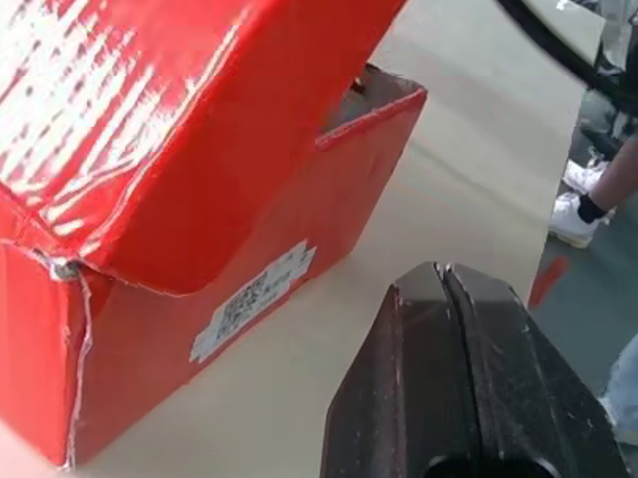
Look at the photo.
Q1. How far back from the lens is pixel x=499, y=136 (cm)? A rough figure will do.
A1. That's 37 cm.

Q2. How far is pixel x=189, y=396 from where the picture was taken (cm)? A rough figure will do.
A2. That's 19 cm.

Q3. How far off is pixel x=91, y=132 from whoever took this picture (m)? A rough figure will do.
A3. 0.11 m.

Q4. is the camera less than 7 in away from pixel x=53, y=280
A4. Yes

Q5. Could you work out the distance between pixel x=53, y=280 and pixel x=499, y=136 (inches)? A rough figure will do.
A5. Looks like 12 in.

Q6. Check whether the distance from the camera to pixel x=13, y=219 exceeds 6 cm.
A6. Yes

